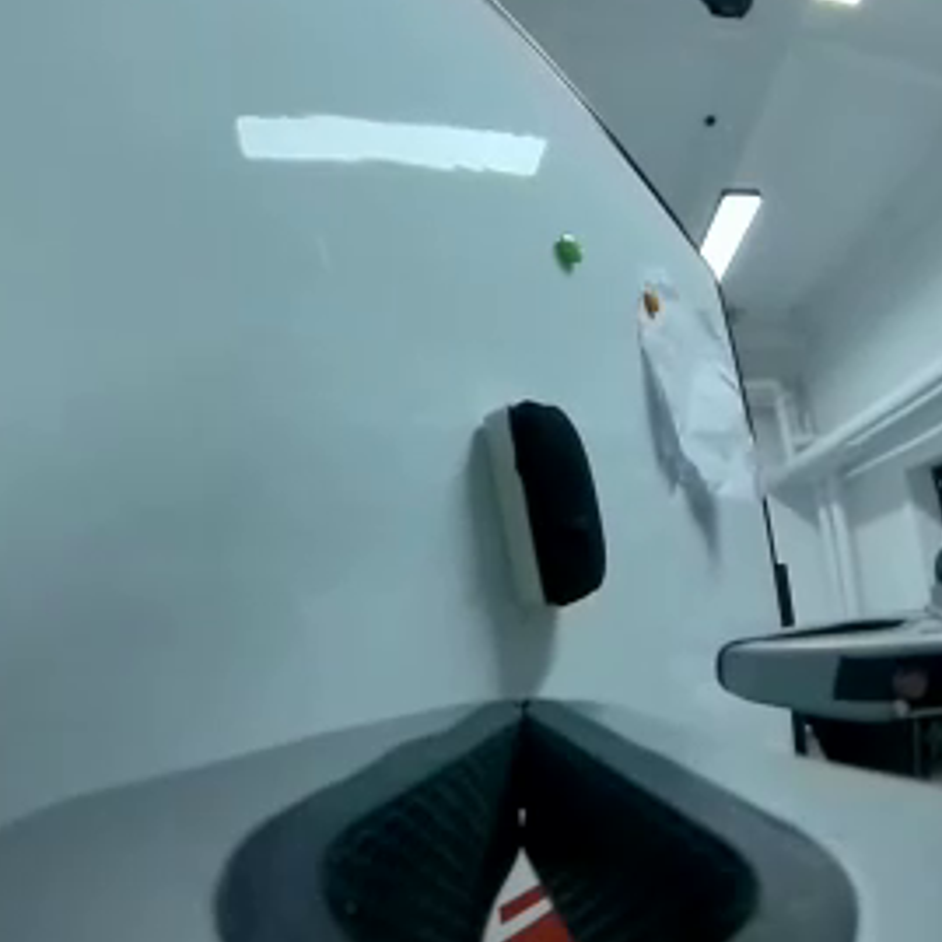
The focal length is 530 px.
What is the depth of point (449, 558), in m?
0.264
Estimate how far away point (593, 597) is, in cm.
35.7
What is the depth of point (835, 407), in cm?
364.6
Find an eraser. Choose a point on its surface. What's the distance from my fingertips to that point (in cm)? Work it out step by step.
Where the fingertips would meet: pixel (556, 690), depth ≈ 11.0 cm
Eraser: pixel (548, 506), depth ≈ 28.2 cm
Forward = object depth - fingertip depth = 28.2 - 11.0 = 17.2 cm
Right of the fingertips ≈ 0.7 cm
Down from the fingertips ≈ -2.2 cm
Distance = √(forward² + right² + down²) = √(17.2² + 0.7² + (-2.2)²) = 17.4 cm
